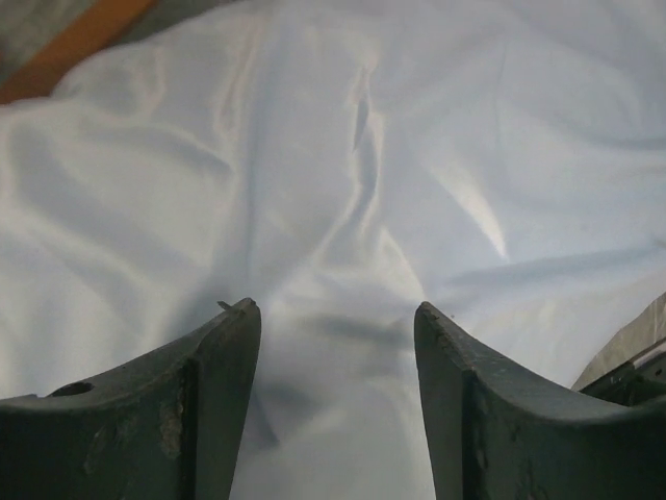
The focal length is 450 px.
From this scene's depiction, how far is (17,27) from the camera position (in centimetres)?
27.4

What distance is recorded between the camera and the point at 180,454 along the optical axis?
8.2 cm

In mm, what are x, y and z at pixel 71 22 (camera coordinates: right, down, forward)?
(-162, -141, 285)

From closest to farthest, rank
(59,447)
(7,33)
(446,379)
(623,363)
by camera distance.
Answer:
(59,447)
(446,379)
(7,33)
(623,363)

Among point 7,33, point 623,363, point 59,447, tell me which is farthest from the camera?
point 623,363

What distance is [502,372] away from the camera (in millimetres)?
84

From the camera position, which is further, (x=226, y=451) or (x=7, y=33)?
(x=7, y=33)

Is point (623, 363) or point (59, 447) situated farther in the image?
point (623, 363)

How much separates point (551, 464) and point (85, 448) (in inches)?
2.18

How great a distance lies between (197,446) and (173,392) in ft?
0.059

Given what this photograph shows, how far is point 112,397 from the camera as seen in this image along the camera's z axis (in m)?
0.069

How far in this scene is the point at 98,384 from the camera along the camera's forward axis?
79 mm

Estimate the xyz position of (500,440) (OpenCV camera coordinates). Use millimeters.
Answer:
(23, 27, 61)

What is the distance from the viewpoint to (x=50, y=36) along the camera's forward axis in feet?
0.918

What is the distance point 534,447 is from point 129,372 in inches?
2.80

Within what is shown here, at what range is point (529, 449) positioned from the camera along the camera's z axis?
52 millimetres

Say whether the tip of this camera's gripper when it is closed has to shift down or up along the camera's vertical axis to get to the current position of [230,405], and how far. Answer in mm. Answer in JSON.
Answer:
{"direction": "down", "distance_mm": 21}

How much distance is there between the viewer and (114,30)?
0.279 meters

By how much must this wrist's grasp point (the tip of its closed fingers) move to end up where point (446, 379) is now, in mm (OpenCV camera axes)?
(24, 9, -54)

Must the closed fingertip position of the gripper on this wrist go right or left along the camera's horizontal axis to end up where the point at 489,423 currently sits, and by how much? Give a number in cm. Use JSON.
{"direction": "right", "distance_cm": 2.3}

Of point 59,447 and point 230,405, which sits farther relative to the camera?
point 230,405

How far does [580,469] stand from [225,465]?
0.089 m

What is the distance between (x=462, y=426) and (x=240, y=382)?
0.217ft

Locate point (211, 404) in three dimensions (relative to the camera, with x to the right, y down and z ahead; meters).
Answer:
(-0.026, 0.034, 0.099)

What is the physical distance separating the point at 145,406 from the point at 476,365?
60 mm

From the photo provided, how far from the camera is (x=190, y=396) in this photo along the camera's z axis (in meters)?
0.087

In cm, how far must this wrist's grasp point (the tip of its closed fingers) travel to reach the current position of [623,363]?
56.0
